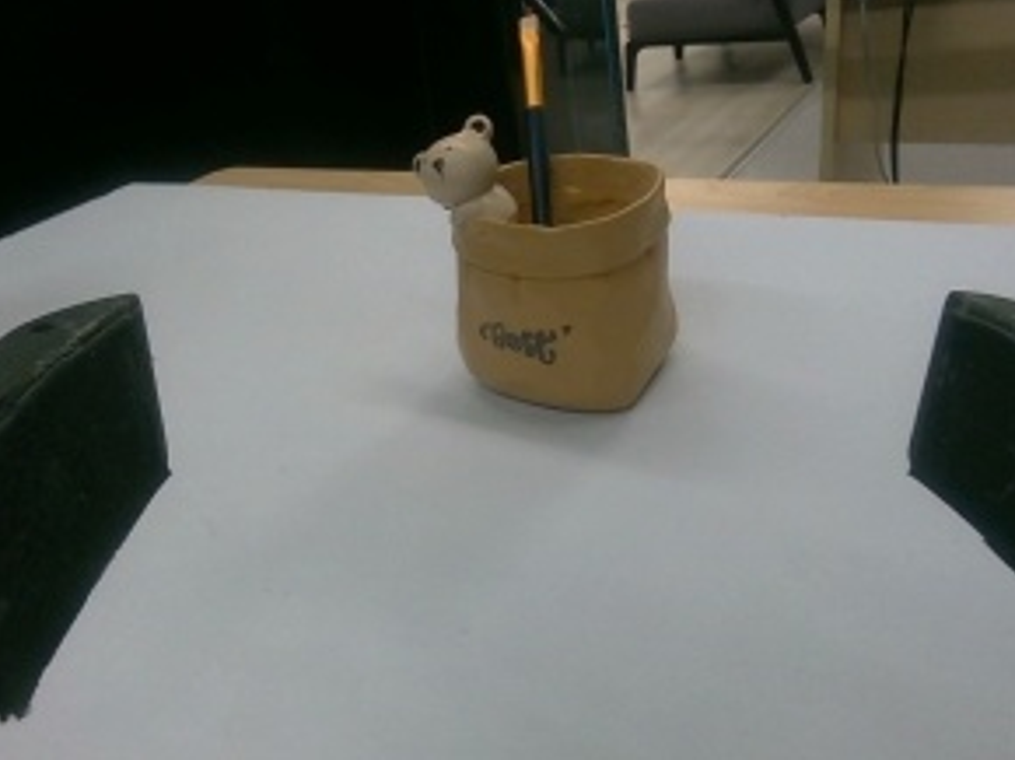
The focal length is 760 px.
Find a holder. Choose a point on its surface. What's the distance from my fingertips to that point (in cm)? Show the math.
Where the fingertips would meet: pixel (542, 383), depth ≈ 11.2 cm
Holder: pixel (565, 288), depth ≈ 25.6 cm
Forward = object depth − fingertip depth = 25.6 − 11.2 = 14.4 cm
Right of the fingertips ≈ 1.9 cm
Down from the fingertips ≈ -2.3 cm
Total distance = √(forward² + right² + down²) = √(14.4² + 1.9² + (-2.3)²) = 14.7 cm
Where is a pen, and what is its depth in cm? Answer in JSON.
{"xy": [533, 120], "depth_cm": 29.9}
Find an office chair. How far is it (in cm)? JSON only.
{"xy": [733, 1], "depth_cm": 313.7}
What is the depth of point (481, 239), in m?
0.26
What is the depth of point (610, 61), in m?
2.10
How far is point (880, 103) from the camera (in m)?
1.42
